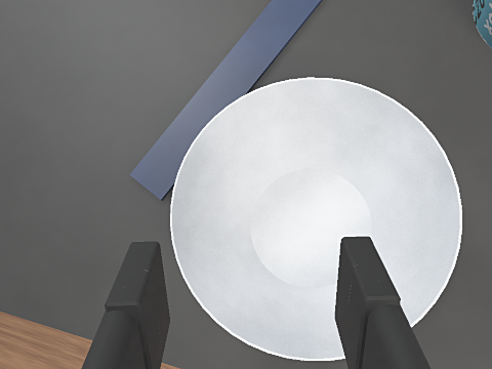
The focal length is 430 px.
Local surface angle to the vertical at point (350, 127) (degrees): 30
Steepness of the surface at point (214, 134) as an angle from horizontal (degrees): 68
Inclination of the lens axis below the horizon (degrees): 72
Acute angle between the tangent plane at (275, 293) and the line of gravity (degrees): 33
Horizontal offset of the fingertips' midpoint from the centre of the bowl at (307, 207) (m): 0.043
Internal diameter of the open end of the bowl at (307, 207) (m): 0.144
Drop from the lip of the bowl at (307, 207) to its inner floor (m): 0.060
